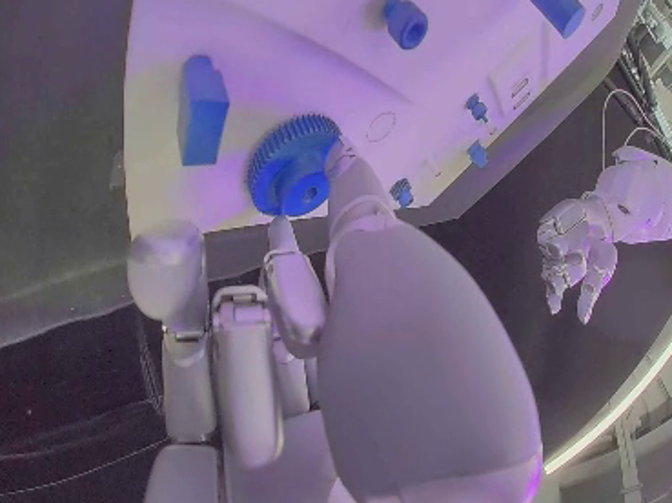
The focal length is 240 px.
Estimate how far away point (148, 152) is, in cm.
7.9
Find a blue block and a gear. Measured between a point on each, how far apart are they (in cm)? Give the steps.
Blue block: pixel (203, 90), depth ~ 5.8 cm
Gear: pixel (286, 172), depth ~ 11.7 cm
Difference across the image ~ 1.3 cm
Depth difference = 11.7 - 5.8 = 5.9 cm
Total distance = sqrt(difference across the image**2 + depth difference**2) = sqrt(1.3**2 + 5.9**2) = 6.0 cm
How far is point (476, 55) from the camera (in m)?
0.13
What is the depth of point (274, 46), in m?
0.08
